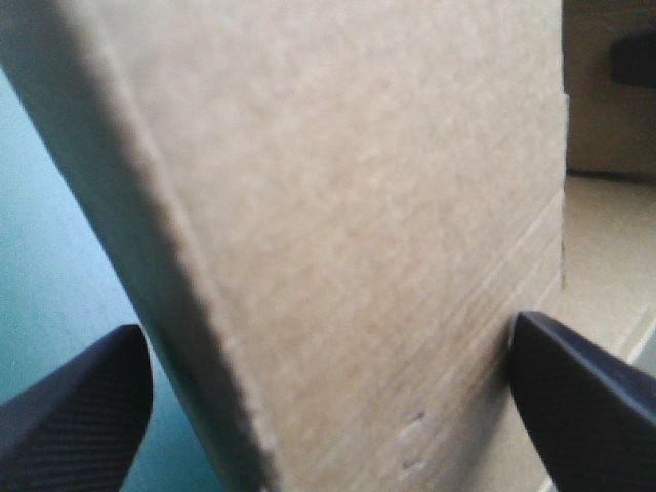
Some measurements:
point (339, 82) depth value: 73 mm.
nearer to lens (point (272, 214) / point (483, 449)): Point (272, 214).
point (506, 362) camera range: 123 mm.
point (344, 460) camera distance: 87 mm.
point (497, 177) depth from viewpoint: 106 mm.
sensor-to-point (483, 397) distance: 118 mm.
